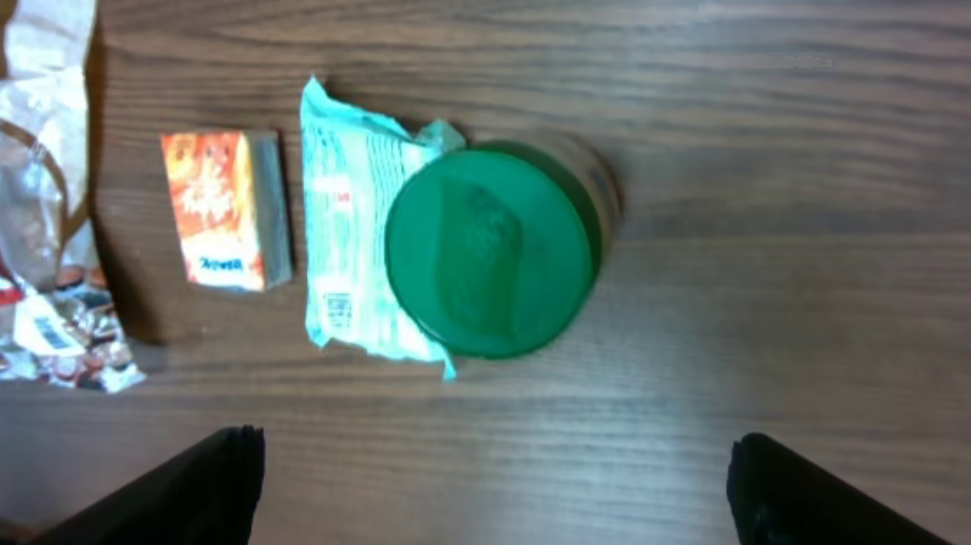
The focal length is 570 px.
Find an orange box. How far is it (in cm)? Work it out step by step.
Pixel: (220, 161)
Opposite edges: (218, 131), (237, 289)
Span in pixels = √((237 − 218)² + (289 − 131)²) = 159 px
True span ≈ 7.5 cm
Depth = focal length × true span ÷ span in pixels = 570 × 7.5 ÷ 159 = 26.9 cm
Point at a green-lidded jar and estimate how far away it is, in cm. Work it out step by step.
Pixel: (505, 212)
Opposite edges: (487, 142), (523, 353)
Span in pixels = √((523 − 487)² + (353 − 142)²) = 214 px
True span ≈ 6.5 cm
Depth = focal length × true span ÷ span in pixels = 570 × 6.5 ÷ 214 = 17.3 cm
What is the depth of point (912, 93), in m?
0.195
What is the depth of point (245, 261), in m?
0.268
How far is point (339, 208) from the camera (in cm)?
24.7
